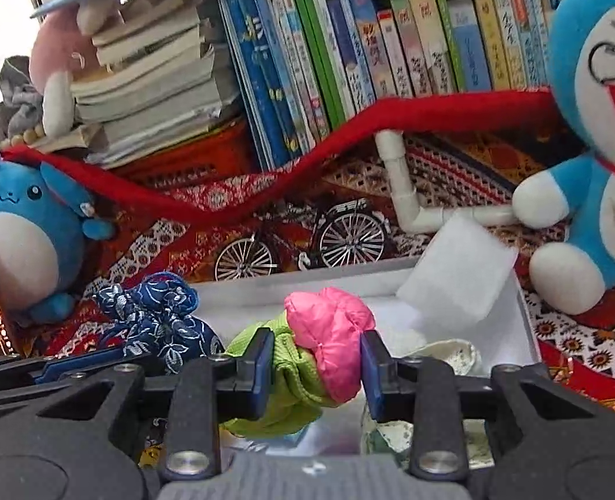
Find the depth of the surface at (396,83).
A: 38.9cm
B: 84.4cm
A
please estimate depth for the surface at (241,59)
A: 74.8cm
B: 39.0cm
B
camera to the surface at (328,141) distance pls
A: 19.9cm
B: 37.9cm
B
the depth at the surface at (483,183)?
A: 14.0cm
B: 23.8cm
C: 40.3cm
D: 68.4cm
C
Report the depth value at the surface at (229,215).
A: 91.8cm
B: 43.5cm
B
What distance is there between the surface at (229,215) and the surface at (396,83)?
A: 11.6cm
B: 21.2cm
B
